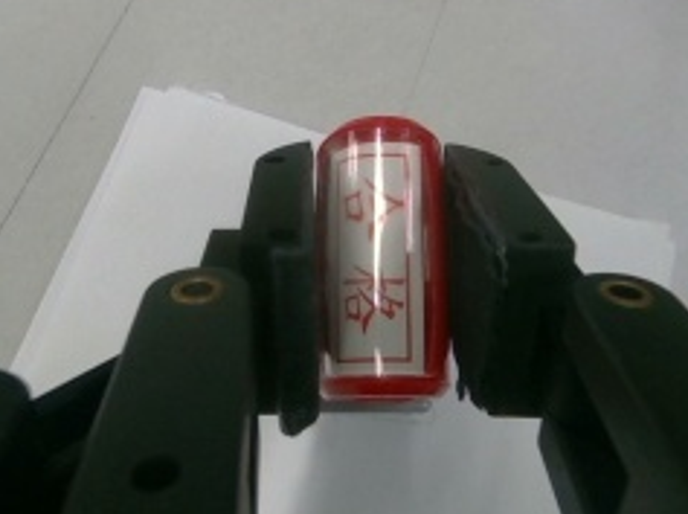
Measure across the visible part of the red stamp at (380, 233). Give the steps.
Physical size: about 4.7 cm
Edges: (378, 117), (385, 398)
Size in the image = sqrt((385 - 378)^2 + (398 - 117)^2) = 281 px
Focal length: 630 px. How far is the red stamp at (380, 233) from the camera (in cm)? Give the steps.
Distance = focal length * physical size / size in the image = 630 * 4.7 / 281 = 10.5 cm
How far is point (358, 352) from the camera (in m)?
0.100
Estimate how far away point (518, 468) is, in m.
0.156
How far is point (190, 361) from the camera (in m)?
0.067
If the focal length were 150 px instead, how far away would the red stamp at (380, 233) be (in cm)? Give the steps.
Distance = focal length * physical size / size in the image = 150 * 4.7 / 281 = 2.5 cm
